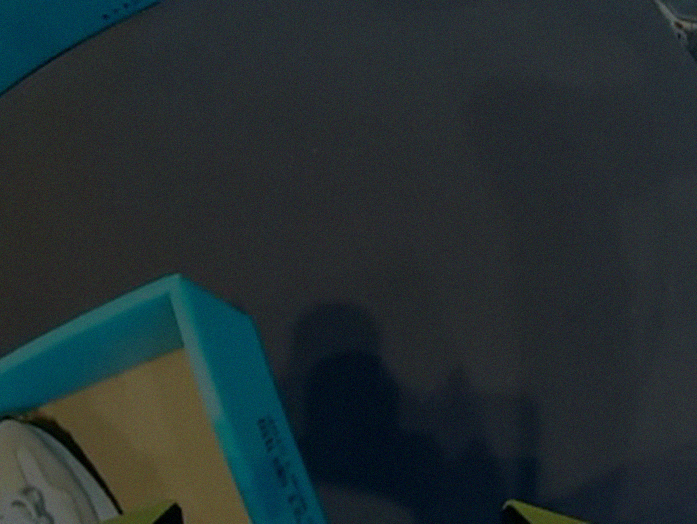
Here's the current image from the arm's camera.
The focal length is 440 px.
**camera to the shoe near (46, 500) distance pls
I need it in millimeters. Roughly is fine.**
239

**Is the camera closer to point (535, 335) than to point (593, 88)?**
Yes

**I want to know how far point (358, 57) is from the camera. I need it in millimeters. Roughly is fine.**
404

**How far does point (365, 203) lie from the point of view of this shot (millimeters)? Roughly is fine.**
363

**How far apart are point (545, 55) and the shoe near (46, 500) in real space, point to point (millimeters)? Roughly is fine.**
620

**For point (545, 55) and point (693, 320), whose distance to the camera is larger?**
point (545, 55)

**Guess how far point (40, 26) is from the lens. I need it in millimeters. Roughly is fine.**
367

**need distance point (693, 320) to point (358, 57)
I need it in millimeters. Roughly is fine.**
418

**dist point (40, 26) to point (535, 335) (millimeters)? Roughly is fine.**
612

